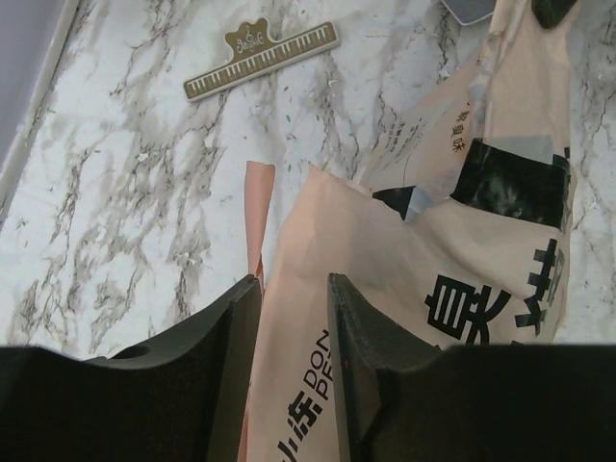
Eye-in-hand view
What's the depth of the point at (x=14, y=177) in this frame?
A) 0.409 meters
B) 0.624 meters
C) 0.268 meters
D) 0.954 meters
A) 0.409 meters

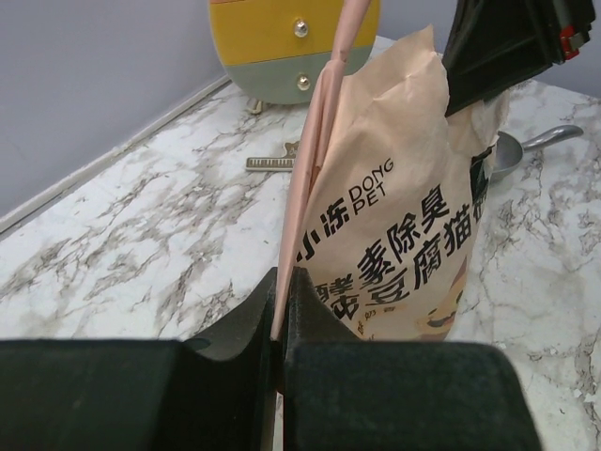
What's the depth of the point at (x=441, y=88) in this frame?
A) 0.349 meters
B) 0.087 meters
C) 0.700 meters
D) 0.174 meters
D) 0.174 meters

